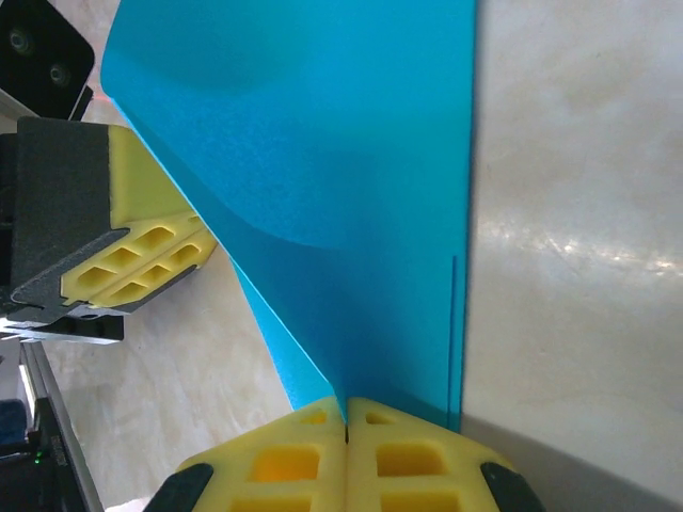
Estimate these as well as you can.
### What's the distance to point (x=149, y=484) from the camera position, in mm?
206 mm

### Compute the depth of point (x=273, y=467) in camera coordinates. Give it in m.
0.073 m

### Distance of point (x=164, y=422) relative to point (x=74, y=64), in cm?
16.5 cm

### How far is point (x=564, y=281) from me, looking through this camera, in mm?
69 mm

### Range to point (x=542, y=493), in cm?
7.1 cm

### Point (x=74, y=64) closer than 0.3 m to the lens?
Yes

